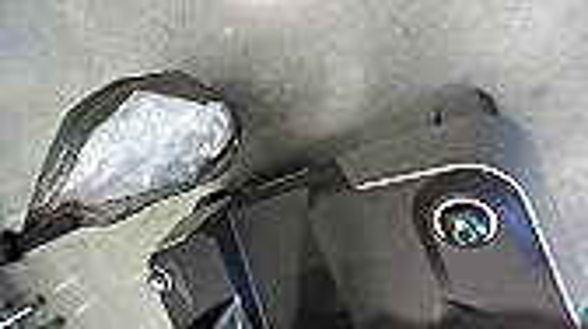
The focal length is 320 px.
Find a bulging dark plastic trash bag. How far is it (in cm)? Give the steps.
Location: (145, 145)
Edges: (35, 186), (221, 104)
Size in pixels = √((221 − 35)² + (186 − 104)²) = 203 px
Actual size ≈ 28.9 cm
Depth = focal length × actual size ÷ size in pixels = 320 × 28.9 ÷ 203 = 45.6 cm
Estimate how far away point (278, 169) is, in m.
0.738
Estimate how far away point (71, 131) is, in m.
0.440
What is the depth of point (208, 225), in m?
0.542
